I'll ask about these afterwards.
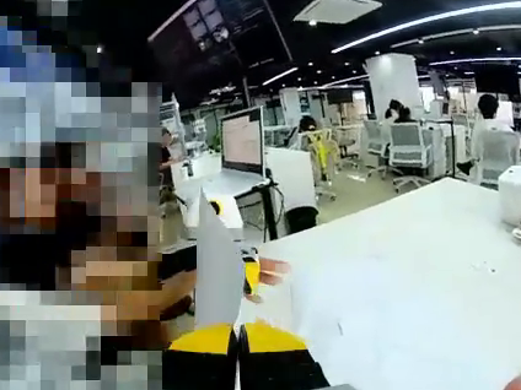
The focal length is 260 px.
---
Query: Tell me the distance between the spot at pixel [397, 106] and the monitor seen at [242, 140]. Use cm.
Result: Approximately 301 cm
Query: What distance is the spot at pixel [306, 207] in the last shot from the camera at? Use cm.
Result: Approximately 227 cm
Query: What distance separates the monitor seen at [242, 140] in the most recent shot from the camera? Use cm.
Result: Approximately 92 cm
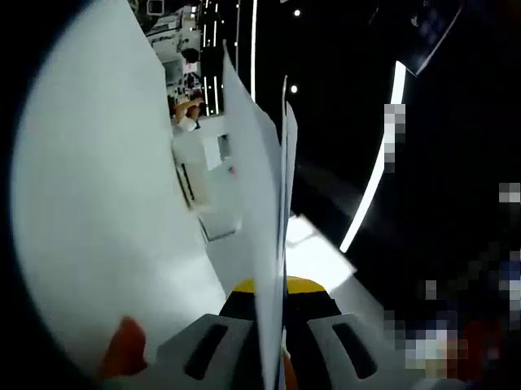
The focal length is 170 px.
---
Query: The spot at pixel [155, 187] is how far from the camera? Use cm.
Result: Approximately 24 cm
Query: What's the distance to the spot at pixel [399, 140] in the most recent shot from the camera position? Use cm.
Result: Approximately 161 cm
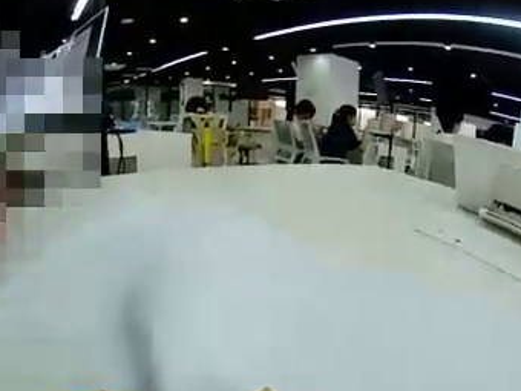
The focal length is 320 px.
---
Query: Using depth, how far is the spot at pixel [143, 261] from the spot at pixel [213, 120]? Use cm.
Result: Approximately 261 cm
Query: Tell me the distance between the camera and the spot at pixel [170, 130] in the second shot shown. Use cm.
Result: Approximately 72 cm
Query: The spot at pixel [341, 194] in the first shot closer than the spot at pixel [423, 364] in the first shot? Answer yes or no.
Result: No
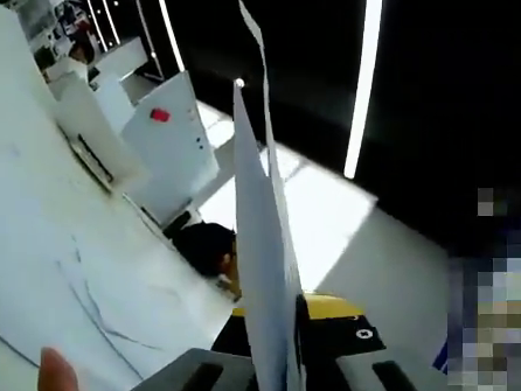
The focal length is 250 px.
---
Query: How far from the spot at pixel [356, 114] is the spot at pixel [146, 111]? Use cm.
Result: Approximately 191 cm
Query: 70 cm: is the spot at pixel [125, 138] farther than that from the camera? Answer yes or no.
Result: Yes
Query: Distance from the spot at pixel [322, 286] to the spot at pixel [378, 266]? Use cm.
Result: Approximately 68 cm
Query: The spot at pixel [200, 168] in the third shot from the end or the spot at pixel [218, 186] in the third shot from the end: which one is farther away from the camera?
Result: The spot at pixel [218, 186] in the third shot from the end
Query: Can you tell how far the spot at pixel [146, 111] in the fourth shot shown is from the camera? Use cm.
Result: Approximately 107 cm
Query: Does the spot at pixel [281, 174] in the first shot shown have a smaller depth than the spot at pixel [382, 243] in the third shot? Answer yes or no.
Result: No
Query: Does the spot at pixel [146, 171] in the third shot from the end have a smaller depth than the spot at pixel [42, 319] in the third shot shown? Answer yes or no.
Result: No
